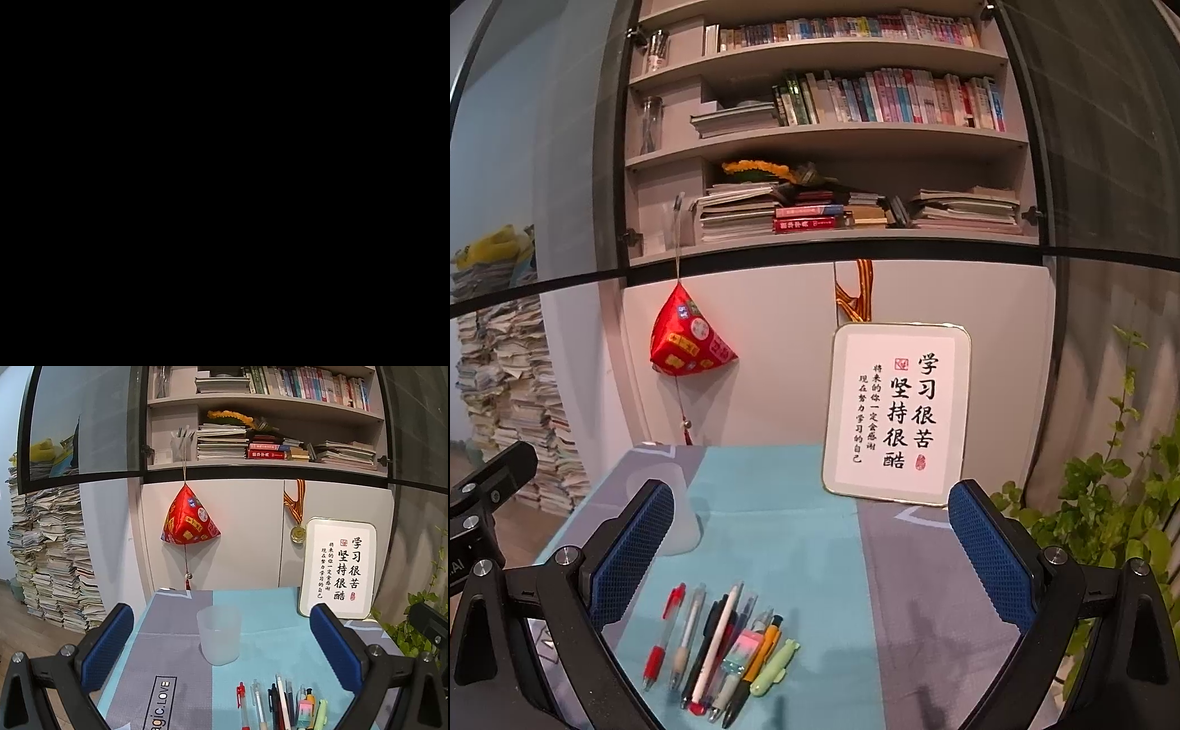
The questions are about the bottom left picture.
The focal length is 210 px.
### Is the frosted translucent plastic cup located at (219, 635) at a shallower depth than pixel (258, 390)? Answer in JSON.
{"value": true}

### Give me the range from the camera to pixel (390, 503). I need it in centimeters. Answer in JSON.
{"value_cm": 69.3}

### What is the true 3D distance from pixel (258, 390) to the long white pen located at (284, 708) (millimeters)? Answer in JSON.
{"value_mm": 1026}

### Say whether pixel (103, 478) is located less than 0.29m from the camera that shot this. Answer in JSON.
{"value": false}

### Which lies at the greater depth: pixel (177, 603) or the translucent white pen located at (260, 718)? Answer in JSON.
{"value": "pixel (177, 603)"}

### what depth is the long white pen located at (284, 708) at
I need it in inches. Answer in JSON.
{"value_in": 9.2}

